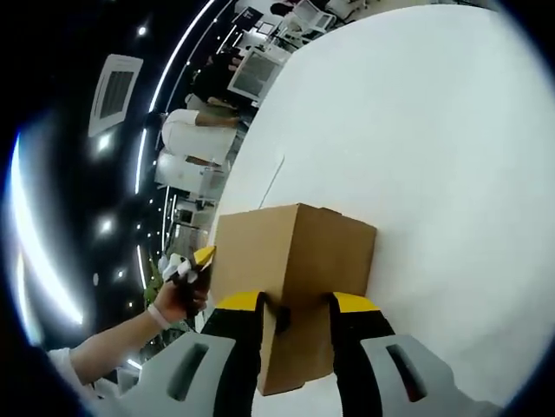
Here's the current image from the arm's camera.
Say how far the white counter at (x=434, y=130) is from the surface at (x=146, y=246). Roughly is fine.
Approximately 642 centimeters.
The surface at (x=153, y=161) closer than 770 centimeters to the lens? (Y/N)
Y.
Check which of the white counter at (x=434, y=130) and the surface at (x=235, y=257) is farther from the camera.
Farther: the surface at (x=235, y=257)
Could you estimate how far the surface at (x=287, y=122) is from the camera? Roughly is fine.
Its depth is about 42 centimeters.
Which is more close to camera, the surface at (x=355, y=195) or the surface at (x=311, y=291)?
Should be the surface at (x=311, y=291).
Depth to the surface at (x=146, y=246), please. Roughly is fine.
The camera is 437 centimeters from the surface at (x=146, y=246).
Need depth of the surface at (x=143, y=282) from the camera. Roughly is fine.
413 centimeters, roughly.
